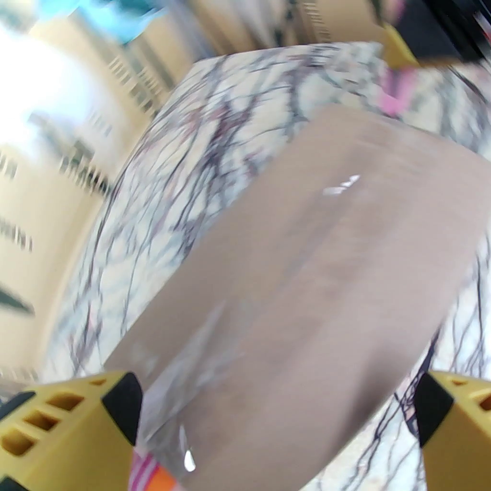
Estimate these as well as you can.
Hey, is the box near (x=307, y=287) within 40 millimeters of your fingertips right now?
Nope
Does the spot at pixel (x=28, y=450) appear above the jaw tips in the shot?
Nope
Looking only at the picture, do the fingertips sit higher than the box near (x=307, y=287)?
Nope
